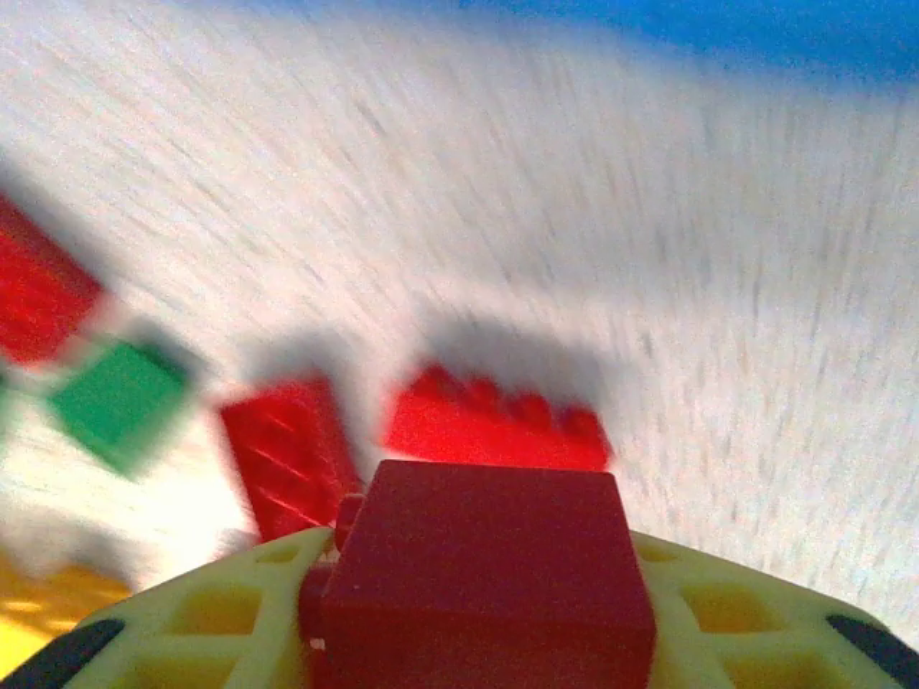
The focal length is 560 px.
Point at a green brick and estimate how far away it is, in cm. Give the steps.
Position in the image: (117, 408)
Opposite edges: (85, 369), (164, 433)
Size in the image = sqrt((164 - 85)^2 + (433 - 369)^2) = 102 px
Real size: about 3.1 cm
Distance = focal length * real size / size in the image = 560 * 3.1 / 102 = 17.0 cm
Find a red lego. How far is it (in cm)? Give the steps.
Position in the image: (454, 422)
Opposite edges: (394, 403), (609, 458)
Size in the image = sqrt((609 - 394)^2 + (458 - 403)^2) = 222 px
Real size: about 6.1 cm
Distance = focal length * real size / size in the image = 560 * 6.1 / 222 = 15.4 cm
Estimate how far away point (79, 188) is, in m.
0.189
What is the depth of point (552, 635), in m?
0.065
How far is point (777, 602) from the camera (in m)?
0.068
